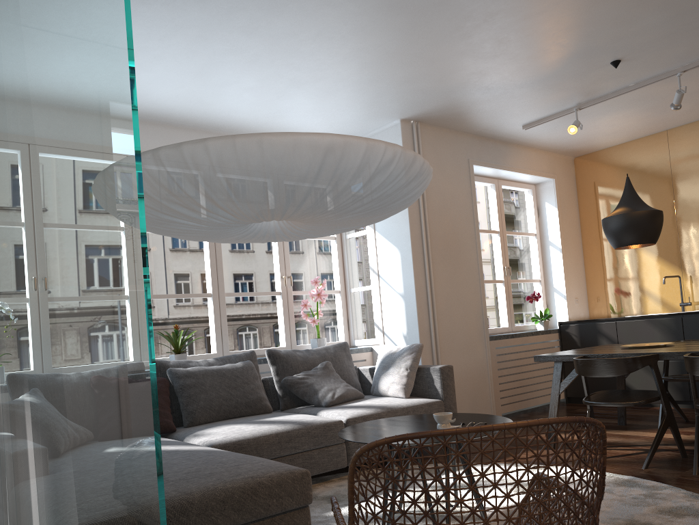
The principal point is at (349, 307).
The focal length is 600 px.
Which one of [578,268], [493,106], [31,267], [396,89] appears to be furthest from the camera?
[578,268]

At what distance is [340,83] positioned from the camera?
14.5ft

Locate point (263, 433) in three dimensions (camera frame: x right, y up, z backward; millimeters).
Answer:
(-510, -742, -3564)

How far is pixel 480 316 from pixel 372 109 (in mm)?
2173

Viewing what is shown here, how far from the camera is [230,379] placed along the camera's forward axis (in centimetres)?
422

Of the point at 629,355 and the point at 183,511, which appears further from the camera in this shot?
the point at 629,355

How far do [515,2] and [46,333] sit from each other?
331 centimetres

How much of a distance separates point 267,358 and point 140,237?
3.92 metres

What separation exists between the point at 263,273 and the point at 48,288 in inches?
2107

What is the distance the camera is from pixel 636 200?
4.34 m

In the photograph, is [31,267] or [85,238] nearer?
[85,238]

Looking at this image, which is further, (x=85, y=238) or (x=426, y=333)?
(x=426, y=333)

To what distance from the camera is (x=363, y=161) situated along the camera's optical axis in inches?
85.5

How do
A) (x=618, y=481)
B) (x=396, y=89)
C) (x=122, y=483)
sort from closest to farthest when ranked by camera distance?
(x=122, y=483) < (x=618, y=481) < (x=396, y=89)

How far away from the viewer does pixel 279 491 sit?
242 centimetres

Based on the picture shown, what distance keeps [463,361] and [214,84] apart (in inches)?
125

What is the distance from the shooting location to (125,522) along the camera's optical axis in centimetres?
92

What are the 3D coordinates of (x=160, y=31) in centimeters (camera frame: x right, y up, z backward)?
(-110, 160, -351)

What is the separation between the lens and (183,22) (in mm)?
3432

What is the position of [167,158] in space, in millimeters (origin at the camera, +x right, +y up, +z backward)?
(-620, 507, -2058)

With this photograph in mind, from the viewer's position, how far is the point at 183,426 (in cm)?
404

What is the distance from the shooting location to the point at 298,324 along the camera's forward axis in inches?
2129

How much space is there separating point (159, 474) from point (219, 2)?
3106 mm
